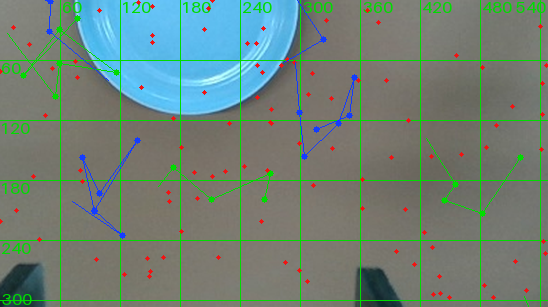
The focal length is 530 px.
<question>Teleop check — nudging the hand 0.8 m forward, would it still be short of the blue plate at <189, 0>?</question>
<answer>no</answer>
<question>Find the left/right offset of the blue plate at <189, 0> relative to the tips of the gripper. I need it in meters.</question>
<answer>left: 0.032 m</answer>
